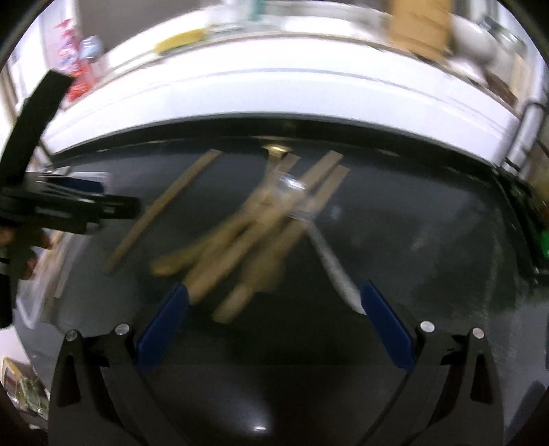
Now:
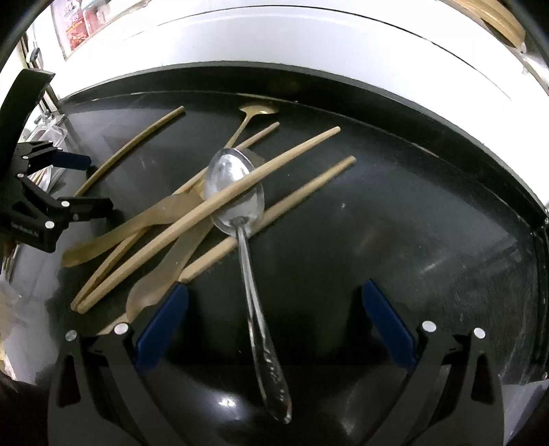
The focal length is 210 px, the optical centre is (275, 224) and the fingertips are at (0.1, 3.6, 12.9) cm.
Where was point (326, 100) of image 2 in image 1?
[323, 135]
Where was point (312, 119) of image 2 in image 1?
[317, 149]
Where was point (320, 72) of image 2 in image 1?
[318, 117]
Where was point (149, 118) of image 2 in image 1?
[182, 162]
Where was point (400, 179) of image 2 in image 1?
[382, 178]
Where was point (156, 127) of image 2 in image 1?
[197, 169]
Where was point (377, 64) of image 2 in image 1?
[351, 103]
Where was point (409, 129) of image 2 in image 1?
[377, 143]
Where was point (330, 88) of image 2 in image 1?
[326, 127]
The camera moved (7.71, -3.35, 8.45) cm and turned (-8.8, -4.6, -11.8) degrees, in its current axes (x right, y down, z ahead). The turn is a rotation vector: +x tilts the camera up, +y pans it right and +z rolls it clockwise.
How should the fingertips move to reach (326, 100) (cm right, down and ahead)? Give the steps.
In image 1: (323, 135)
Lens distortion: large, but it mostly cancels out here
Corrected for the turn = (323, 135) rotated by (8.8, 4.6, 11.8) degrees = (368, 106)
Shift in x = 368 − 326 = 42 px
Pixels from centre = 368 − 275 = 93 px
Depth = (focal length × move right − pixels from centre × move ahead) / shift = (210 × 7.71 − 93 × 8.45) / 42 = (1619.1 − 785.85) / 42 = 833.25 / 42 = 19.8 cm
Right of the camera ≈ 5.6 cm
Down from the camera ≈ -13.7 cm
From the fingertips = (right, down, depth) − fingertips = (5.6, -13.7, 19.8) − (0.1, 3.6, 12.9) = (5.5, -17.3, 6.9) cm
Would closing now pinch that exact spot? no
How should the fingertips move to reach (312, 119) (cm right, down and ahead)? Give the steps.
In image 1: (317, 149)
Lens distortion: large, but it mostly cancels out here
Corrected for the turn = (317, 149) rotated by (8.8, 4.6, 11.8) degrees = (358, 121)
Shift in x = 358 − 312 = 46 px
Pixels from centre = 358 − 275 = 83 px
Depth = (focal length × move right − pixels from centre × move ahead) / shift = (210 × 7.71 − 83 × 8.45) / 46 = (1619.1 − 701.35) / 46 = 917.75 / 46 = 20.0 cm
Right of the camera ≈ 3.9 cm
Down from the camera ≈ -11.2 cm
From the fingertips = (right, down, depth) − fingertips = (3.9, -11.2, 20.0) − (0.1, 3.6, 12.9) = (3.8, -14.8, 7.1) cm
Would closing now pinch that exact spot? no
